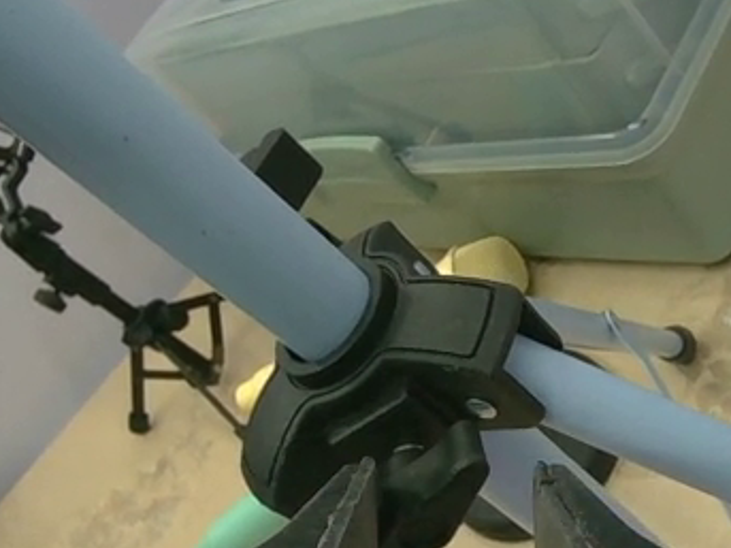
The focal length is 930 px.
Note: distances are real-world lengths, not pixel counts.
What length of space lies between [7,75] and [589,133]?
1.115 ft

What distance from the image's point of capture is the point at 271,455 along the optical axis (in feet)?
0.55

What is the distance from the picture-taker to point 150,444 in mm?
765

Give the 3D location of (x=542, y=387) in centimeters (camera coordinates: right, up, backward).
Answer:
(3.1, -1.9, -15.8)

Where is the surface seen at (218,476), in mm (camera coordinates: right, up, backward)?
(-102, -143, -673)

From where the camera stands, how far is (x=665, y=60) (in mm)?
410

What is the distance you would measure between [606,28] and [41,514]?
64.0 centimetres

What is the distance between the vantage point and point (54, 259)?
0.65m

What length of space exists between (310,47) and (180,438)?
362 mm

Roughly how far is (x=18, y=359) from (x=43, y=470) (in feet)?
0.34

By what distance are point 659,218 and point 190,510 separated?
397 millimetres

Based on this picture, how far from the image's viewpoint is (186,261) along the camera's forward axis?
0.503 ft

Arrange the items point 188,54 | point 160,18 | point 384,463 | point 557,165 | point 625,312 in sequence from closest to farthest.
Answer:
point 384,463 → point 557,165 → point 625,312 → point 188,54 → point 160,18

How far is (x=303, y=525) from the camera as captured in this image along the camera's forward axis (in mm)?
109

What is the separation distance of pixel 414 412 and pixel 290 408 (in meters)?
0.02

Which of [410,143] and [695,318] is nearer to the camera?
[695,318]

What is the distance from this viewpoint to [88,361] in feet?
2.91

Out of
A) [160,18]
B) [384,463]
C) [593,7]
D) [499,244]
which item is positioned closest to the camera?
[384,463]

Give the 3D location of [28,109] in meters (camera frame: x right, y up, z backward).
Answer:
(-0.046, 0.023, -0.133)

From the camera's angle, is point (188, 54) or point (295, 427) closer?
point (295, 427)

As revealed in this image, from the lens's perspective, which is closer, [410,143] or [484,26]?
[484,26]

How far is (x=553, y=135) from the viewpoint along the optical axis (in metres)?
0.45

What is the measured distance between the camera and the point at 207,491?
26.53 inches
